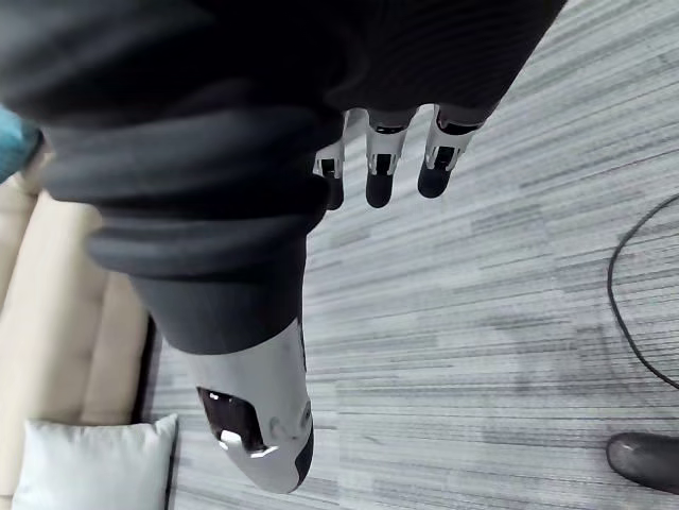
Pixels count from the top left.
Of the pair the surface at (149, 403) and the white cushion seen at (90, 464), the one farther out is the surface at (149, 403).
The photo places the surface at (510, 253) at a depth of 0.581 metres.
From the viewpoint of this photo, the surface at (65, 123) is 0.044 metres away.
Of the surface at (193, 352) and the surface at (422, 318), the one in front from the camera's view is the surface at (193, 352).
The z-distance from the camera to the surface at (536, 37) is 0.071 metres.
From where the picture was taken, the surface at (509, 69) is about 0.079 metres away.
